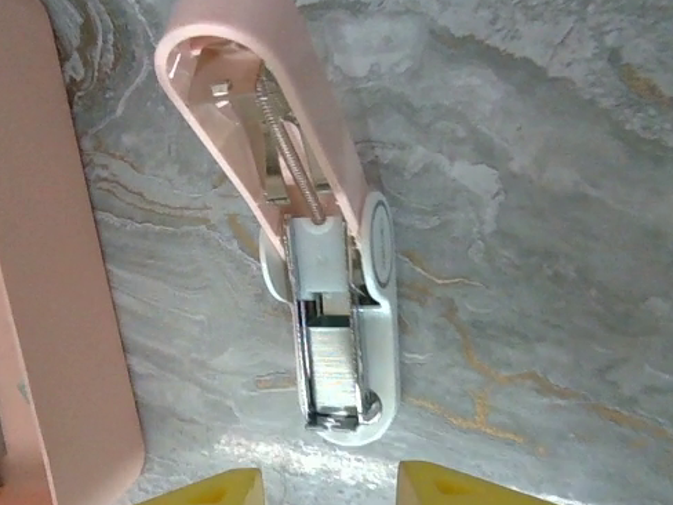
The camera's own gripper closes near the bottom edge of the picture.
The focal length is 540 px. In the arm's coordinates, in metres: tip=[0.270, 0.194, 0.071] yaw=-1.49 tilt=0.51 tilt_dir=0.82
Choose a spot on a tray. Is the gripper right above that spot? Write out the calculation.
Tray: pixel (35, 370)
Spot straight below the gripper: (398, 406)
Error right in the picture ≈ -0.082 m
Error up in the picture ≈ 0.013 m
Picture right, in the arm's axes = (cos(yaw), sin(yaw)) = (cos(-1.49), sin(-1.49)) = (0.081, -0.997)
Picture up, in the arm's axes = (-sin(yaw), cos(yaw)) = (0.997, 0.081)
Move = error right × picture right + error up × picture up = -0.082 × (0.081, -0.997) + 0.013 × (0.997, 0.081) = (0.006, 0.083) m
Goal = tip + move = (0.270, 0.194) + (0.006, 0.083) = (0.276, 0.277) m
Distance to move = √(0.006² + 0.083²) = 0.083 m
Lined up (within 0.02 m)? 0.083 ≥ 0.02, so no
